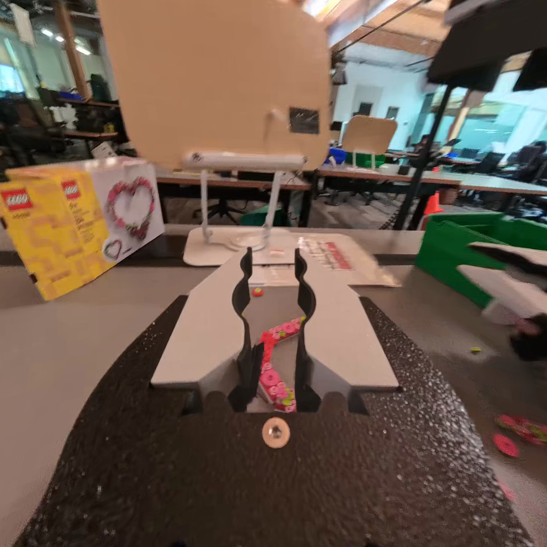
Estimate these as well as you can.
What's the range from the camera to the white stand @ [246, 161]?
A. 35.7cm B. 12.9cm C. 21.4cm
A.
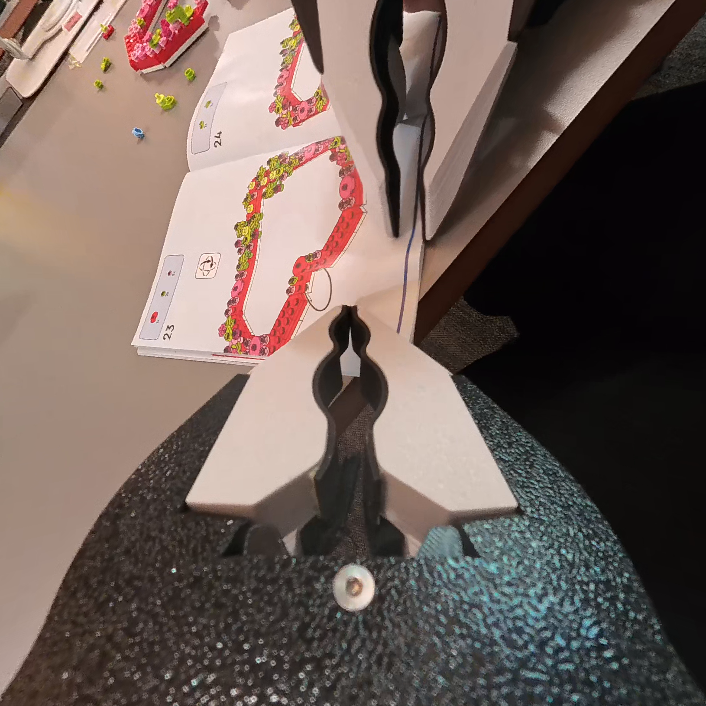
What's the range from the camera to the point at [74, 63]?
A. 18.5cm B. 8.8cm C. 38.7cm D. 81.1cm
C.
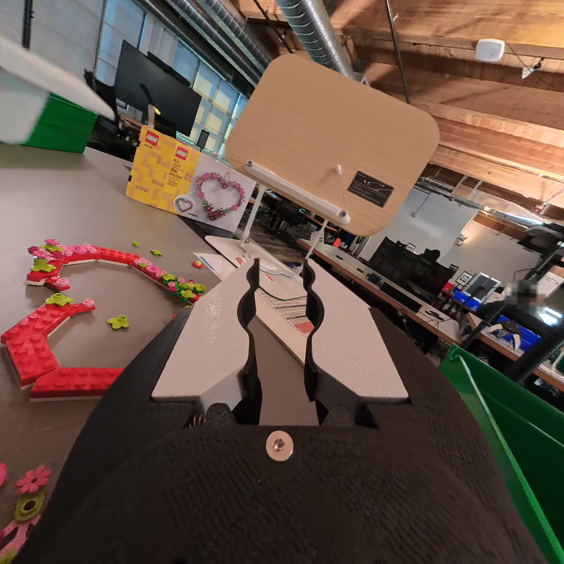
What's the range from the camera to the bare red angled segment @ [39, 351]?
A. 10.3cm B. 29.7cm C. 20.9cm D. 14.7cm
D.
